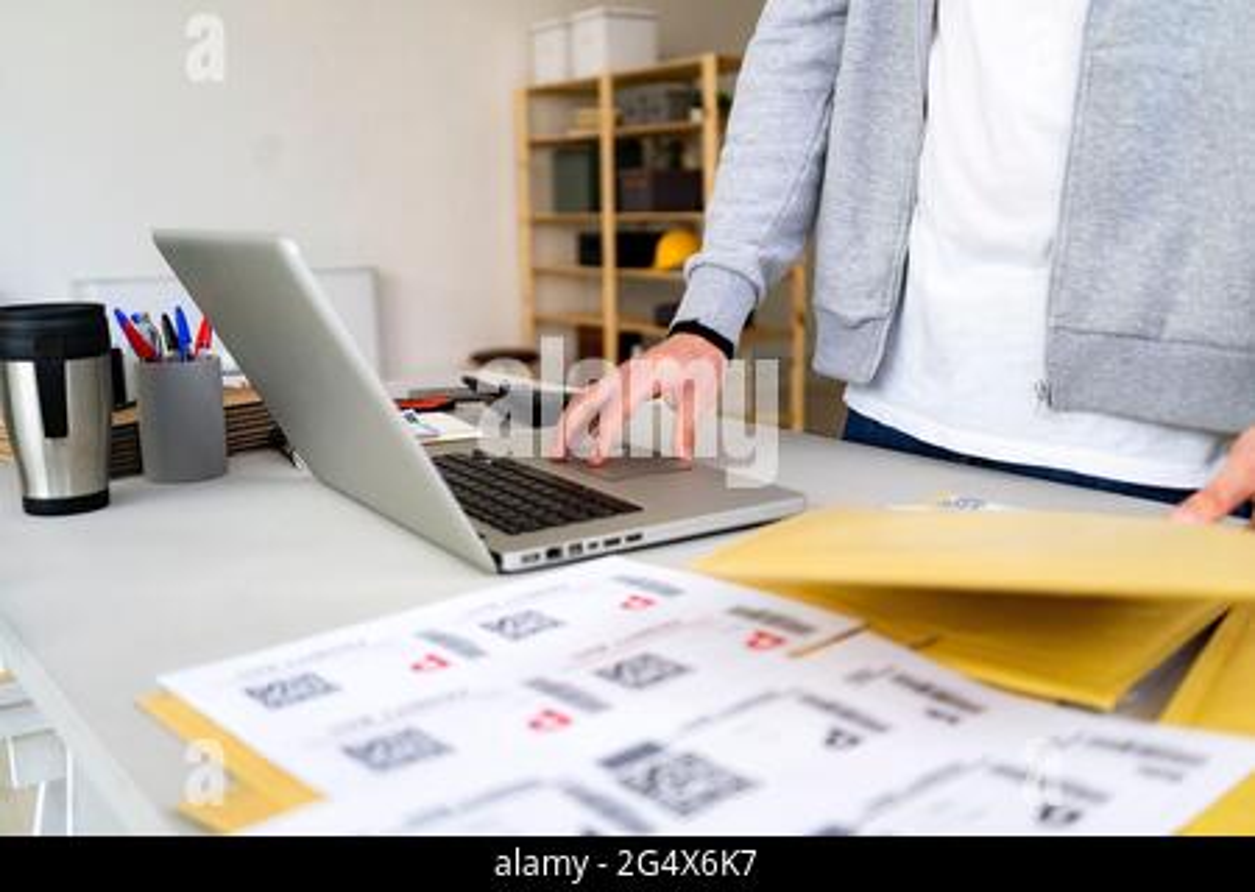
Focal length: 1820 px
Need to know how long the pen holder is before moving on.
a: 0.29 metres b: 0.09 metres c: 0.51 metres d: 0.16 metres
b
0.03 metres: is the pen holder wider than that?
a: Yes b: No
a
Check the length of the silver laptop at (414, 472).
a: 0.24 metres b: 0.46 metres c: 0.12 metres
b
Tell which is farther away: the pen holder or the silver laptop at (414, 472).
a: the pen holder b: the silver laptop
a
